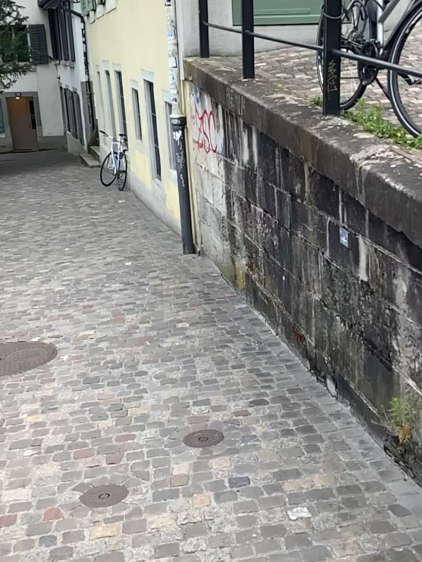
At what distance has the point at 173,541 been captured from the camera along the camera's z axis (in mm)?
2953

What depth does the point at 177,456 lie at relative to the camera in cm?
364

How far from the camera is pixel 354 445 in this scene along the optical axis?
11.7 ft

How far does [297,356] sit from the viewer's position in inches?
192

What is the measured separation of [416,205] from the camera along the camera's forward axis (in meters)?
2.73

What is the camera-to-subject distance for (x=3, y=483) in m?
3.54

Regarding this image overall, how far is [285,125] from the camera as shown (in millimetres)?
4235

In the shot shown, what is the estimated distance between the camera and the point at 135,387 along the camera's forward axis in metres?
4.54

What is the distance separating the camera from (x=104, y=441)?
3871 mm
